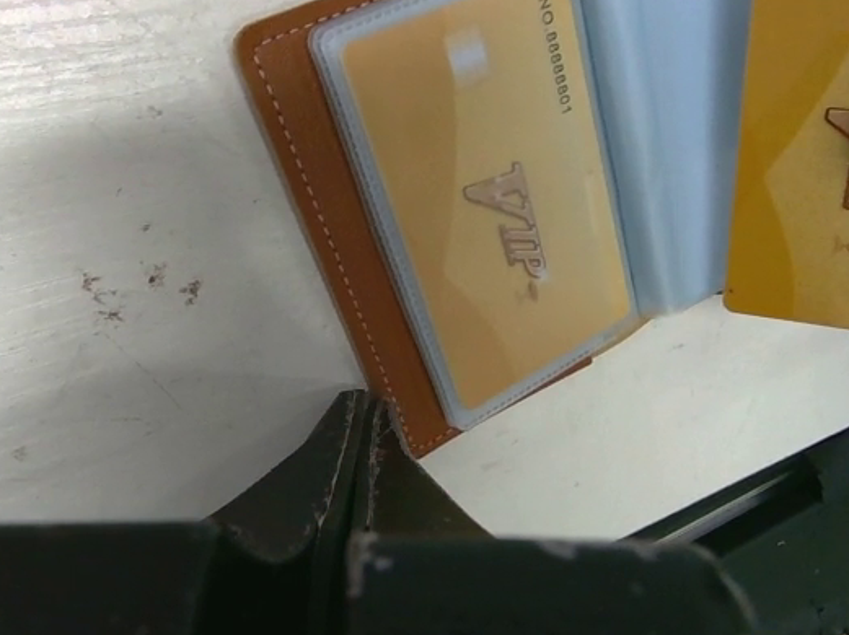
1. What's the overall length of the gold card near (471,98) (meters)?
Roughly 0.089 m.
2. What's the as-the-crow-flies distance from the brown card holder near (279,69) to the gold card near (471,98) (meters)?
Roughly 0.040 m.
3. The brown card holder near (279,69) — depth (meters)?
Roughly 0.119 m.
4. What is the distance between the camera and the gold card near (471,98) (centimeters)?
Roughly 13.2 cm.
